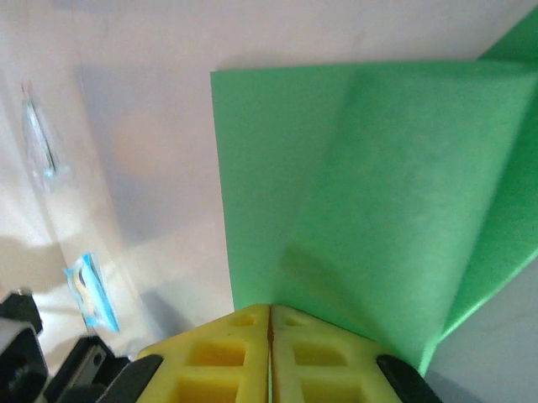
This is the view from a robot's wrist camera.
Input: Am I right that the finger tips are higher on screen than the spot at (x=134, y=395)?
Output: yes
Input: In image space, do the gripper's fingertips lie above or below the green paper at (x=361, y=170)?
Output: below
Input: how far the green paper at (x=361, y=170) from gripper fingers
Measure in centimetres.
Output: 5.6
